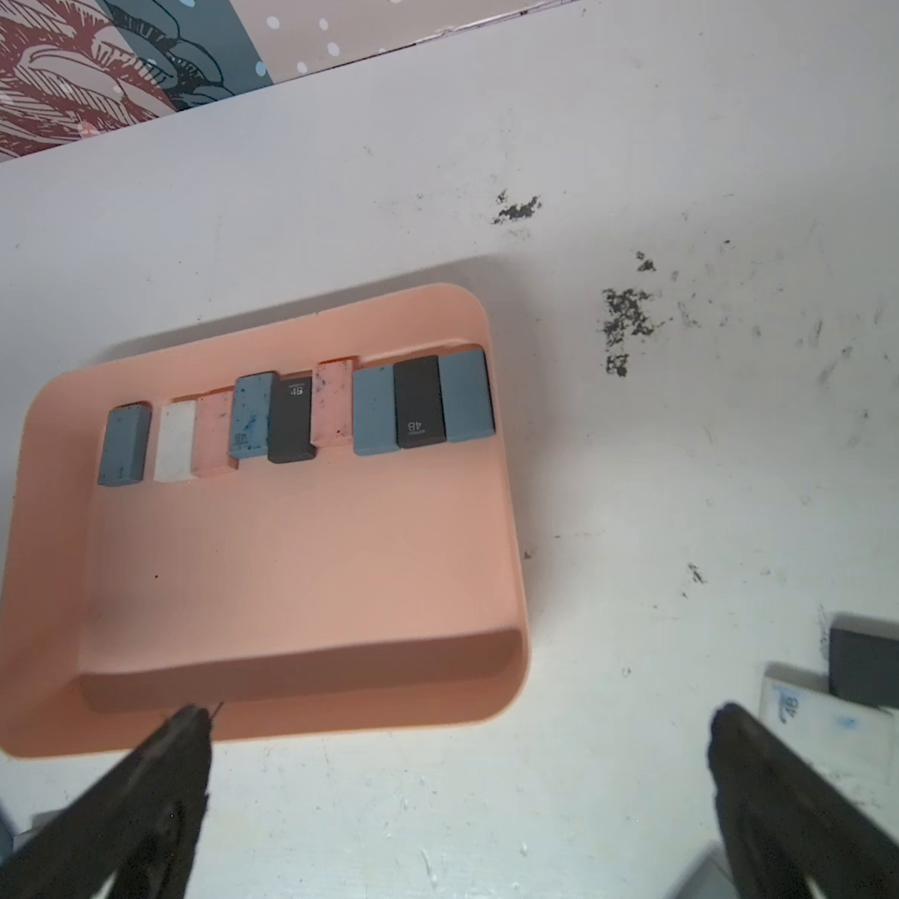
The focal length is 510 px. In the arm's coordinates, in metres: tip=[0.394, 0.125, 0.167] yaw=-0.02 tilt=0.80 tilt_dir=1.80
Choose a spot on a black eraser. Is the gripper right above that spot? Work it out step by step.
Black eraser: pixel (897, 673)
Spot straight below the gripper: (542, 662)
Gap right in the image: about 0.140 m
Gap up in the image: about 0.000 m
Image right, in the arm's axes = (cos(yaw), sin(yaw)) = (cos(-0.02), sin(-0.02)) = (1.000, -0.020)
Image up, in the arm's axes = (-sin(yaw), cos(yaw)) = (0.020, 1.000)
Move = gap right * image right + gap up * image up = 0.140 * (1.000, -0.020) + 0.000 * (0.020, 1.000) = (0.140, -0.003) m
Goal = tip + move = (0.394, 0.125) + (0.140, -0.003) = (0.534, 0.122) m
Distance to move = sqrt(0.140^2 + (-0.003)^2) = 0.140 m
Lined up (within 0.02 m)? 0.140 >= 0.02, so no
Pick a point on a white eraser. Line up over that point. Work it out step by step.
White eraser: pixel (826, 720)
Spot straight below the gripper: (542, 662)
Gap right in the image: about 0.112 m
Gap up in the image: about -0.017 m
Image right, in the arm's axes = (cos(yaw), sin(yaw)) = (cos(-0.02), sin(-0.02)) = (1.000, -0.020)
Image up, in the arm's axes = (-sin(yaw), cos(yaw)) = (0.020, 1.000)
Move = gap right * image right + gap up * image up = 0.112 * (1.000, -0.020) + (-0.017) * (0.020, 1.000) = (0.112, -0.019) m
Goal = tip + move = (0.394, 0.125) + (0.112, -0.019) = (0.506, 0.106) m
Distance to move = sqrt(0.112^2 + (-0.019)^2) = 0.114 m
Lined up before the move (within 0.02 m)? 0.114 >= 0.02, so no
